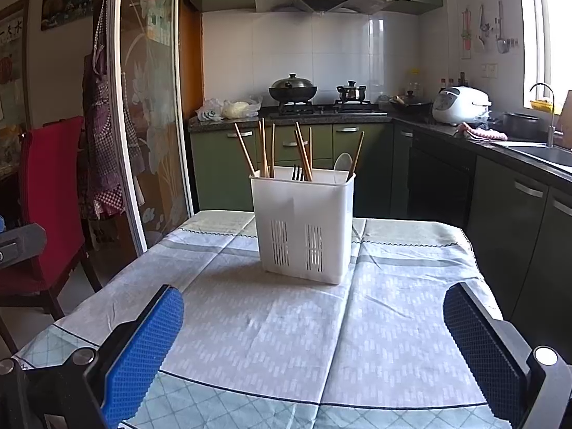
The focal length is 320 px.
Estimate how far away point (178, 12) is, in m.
1.540
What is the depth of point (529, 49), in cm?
130.8
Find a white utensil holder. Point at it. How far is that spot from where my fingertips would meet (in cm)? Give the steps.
Where the fingertips would meet: pixel (312, 289), depth ≈ 12.9 cm
White utensil holder: pixel (304, 220), depth ≈ 44.3 cm
Ahead = object depth - fingertip depth = 44.3 - 12.9 = 31.4 cm
Right of the fingertips ≈ -0.7 cm
Down from the fingertips ≈ -1.0 cm
Straight-line distance = √(ahead² + right² + down²) = √(31.4² + (-0.7)² + (-1.0)²) = 31.4 cm
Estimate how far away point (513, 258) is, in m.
0.939
